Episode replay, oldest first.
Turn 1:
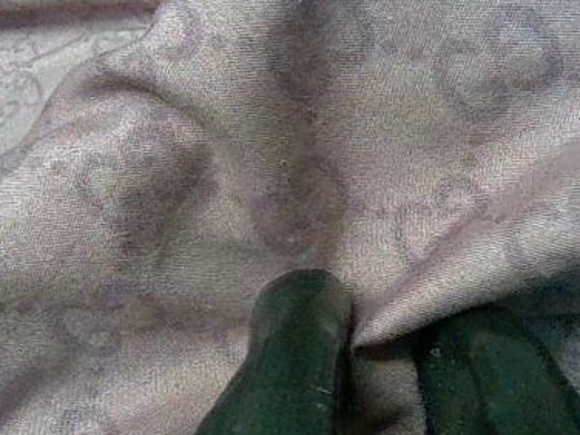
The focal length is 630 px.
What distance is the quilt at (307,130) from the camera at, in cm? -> 9.8
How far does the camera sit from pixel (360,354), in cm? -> 9.0
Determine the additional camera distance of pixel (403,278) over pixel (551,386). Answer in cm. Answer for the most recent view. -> 2.6
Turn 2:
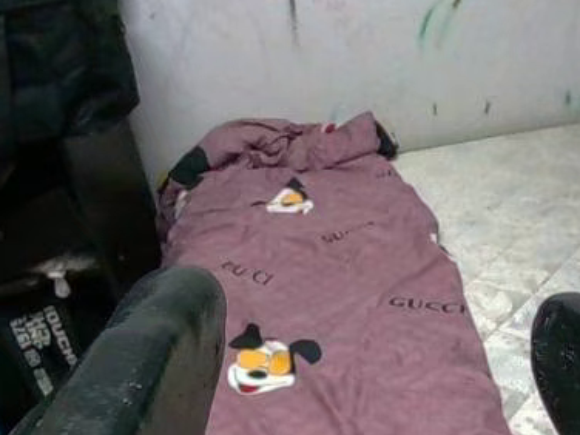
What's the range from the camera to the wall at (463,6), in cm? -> 135.4
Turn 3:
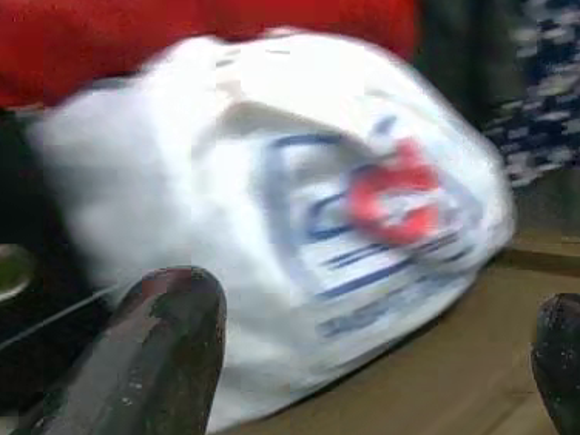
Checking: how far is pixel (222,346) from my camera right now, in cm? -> 10.5
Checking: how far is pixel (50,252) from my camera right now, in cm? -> 33.6
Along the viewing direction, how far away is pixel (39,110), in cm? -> 42.3
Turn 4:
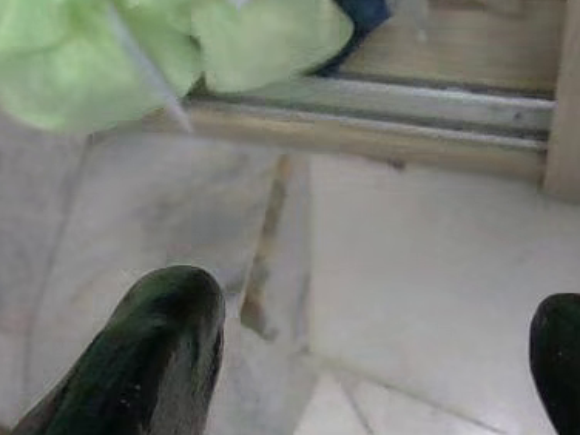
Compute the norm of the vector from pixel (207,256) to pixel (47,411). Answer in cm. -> 70.1
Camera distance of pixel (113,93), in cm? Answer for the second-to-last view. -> 38.9
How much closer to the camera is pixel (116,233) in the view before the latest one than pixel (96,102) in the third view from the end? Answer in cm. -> 69.2
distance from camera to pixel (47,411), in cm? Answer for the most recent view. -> 6.3
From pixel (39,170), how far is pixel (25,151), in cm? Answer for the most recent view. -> 3.4
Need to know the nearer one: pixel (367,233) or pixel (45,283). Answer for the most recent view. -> pixel (367,233)
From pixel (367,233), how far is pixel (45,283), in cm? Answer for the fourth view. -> 44.6
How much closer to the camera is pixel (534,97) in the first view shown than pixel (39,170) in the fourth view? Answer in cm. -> 78.0
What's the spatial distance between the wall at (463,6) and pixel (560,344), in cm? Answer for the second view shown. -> 138.9
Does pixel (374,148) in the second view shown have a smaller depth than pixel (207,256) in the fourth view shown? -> No.
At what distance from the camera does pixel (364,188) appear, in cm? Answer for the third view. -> 39.0
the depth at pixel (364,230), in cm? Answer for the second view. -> 102.2
